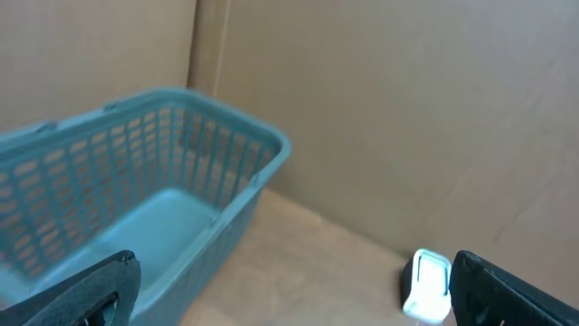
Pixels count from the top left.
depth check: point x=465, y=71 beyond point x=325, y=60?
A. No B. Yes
A. No
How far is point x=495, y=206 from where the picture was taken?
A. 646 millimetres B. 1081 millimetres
A. 646 millimetres
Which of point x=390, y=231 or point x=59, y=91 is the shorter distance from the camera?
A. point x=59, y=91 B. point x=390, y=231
A. point x=59, y=91
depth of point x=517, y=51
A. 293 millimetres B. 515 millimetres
B. 515 millimetres
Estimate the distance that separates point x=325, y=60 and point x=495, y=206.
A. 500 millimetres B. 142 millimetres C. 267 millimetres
A. 500 millimetres
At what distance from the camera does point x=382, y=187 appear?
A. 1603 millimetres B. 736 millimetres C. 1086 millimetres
B. 736 millimetres
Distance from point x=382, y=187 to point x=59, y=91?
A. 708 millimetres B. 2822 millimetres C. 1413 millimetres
A. 708 millimetres
